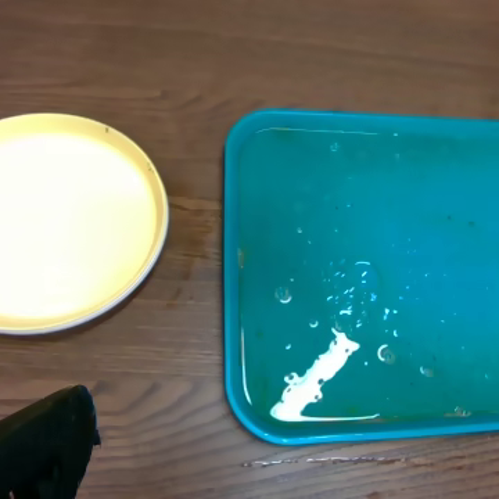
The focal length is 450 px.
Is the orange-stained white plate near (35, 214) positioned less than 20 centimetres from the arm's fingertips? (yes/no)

no

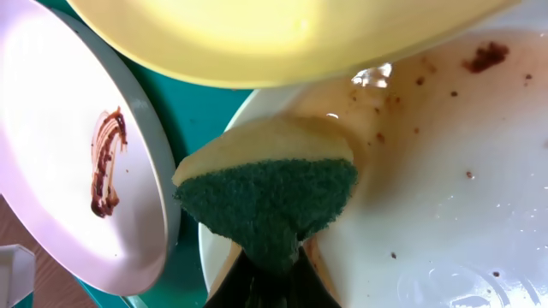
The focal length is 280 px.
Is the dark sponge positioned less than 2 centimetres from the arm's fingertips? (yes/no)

no

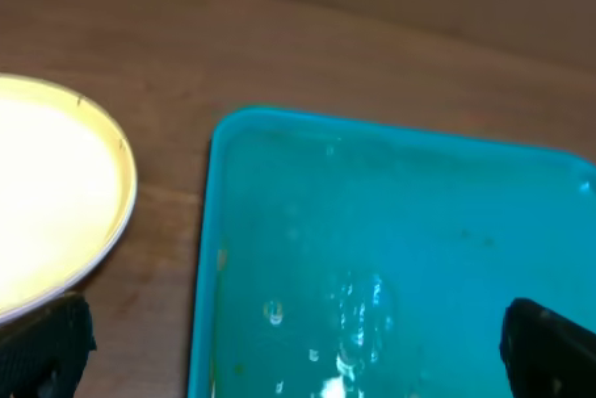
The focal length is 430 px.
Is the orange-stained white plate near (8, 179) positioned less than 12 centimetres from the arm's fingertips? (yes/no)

no

